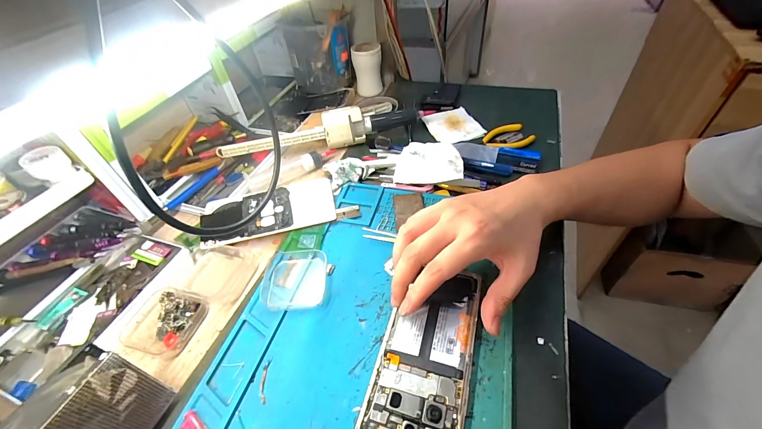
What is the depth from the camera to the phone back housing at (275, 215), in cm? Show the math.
Edge pixels: (200, 227), (333, 197)
Real size parallel to the image plane ≈ 17.0 cm
Size in pixels = √((333 - 200)² + (227 - 197)²) = 136 px
Focal length ≈ 320 px
Distance = focal length · real size / size in pixels = 320 · 17.0 / 136 = 40.0 cm
